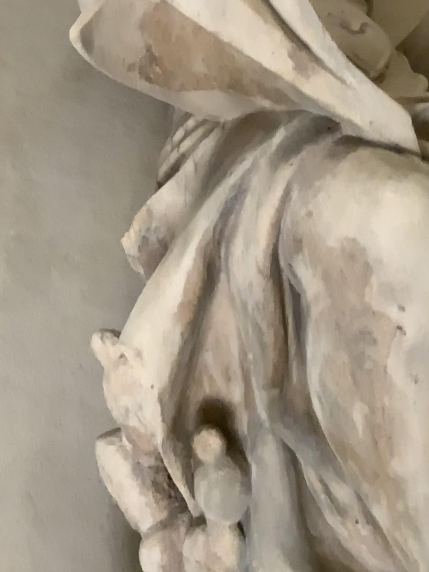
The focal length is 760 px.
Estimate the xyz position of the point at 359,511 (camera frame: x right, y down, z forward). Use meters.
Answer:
(0.27, 0.42, 1.47)

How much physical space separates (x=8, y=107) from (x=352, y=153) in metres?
1.38

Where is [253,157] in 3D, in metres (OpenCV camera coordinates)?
(0.07, -0.23, 1.33)

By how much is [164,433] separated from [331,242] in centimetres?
48

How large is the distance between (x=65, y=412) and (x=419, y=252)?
1.21 m

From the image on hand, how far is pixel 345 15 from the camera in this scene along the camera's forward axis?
197 centimetres

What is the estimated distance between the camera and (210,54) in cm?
136

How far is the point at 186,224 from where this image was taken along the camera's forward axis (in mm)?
1511

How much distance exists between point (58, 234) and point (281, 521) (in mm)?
1132

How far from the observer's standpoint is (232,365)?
1467 millimetres

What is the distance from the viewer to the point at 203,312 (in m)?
1.44

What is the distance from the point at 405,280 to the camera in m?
1.10

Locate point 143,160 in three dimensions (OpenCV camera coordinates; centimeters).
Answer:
(-23, -41, 248)

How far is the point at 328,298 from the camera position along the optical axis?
3.83 ft

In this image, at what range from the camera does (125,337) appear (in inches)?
54.1

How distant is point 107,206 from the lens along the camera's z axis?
2.34 metres

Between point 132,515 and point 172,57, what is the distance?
0.90 metres
